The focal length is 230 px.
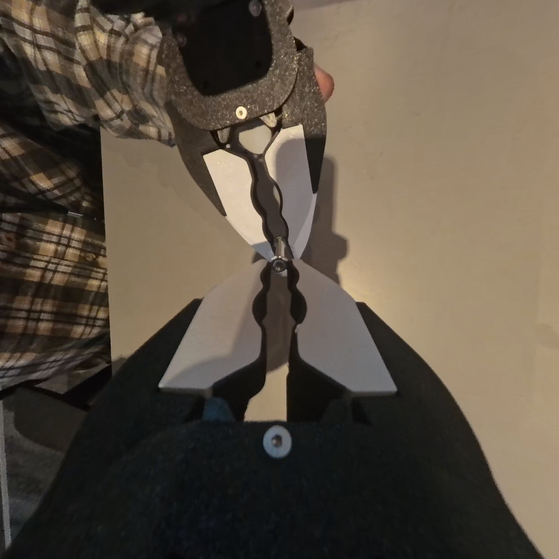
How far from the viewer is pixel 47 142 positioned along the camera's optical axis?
344mm

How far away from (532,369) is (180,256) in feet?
1.309

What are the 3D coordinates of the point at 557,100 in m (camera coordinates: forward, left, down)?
(0.213, -0.253, -0.163)

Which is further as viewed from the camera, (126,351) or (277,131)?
(126,351)

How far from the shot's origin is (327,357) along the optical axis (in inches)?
2.83

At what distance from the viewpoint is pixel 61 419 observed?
0.401 m

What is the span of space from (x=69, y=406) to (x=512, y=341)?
0.632 m

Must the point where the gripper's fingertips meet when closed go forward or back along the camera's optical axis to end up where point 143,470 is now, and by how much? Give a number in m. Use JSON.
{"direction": "back", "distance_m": 0.099}

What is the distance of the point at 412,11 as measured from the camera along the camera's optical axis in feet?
0.742

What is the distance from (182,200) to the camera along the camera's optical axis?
0.283 meters

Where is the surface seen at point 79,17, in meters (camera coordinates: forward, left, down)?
(0.198, 0.168, -0.220)

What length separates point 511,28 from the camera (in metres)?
0.214

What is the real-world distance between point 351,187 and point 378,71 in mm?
114

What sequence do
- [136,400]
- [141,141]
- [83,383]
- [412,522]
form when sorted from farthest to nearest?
[83,383]
[141,141]
[136,400]
[412,522]

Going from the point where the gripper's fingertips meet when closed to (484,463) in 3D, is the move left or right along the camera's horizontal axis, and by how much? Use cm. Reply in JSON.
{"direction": "right", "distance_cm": 4.4}

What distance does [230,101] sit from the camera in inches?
5.17

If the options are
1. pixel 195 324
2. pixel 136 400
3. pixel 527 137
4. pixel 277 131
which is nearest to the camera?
pixel 136 400

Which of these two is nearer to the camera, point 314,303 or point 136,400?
point 136,400

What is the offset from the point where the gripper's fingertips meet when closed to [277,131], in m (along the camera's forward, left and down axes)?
(0.002, 0.001, -0.082)

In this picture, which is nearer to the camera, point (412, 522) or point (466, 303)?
point (412, 522)

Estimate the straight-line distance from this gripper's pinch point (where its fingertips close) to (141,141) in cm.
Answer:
27.1

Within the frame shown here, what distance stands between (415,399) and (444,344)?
235 mm

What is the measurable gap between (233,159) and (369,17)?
23.5 centimetres

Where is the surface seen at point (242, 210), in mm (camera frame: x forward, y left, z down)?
(165, 26, -48)

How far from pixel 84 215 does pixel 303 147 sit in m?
0.351

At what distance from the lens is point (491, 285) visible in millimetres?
235

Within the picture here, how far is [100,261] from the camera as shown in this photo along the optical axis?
359 millimetres
